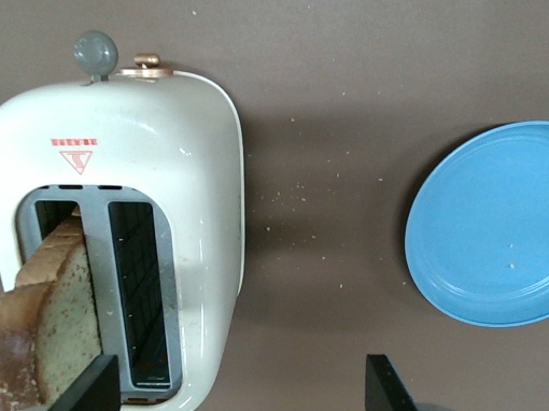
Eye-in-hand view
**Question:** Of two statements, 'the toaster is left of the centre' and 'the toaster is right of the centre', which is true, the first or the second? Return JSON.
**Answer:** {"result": "the first"}

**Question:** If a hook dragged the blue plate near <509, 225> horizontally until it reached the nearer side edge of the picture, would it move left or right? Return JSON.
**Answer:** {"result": "right"}

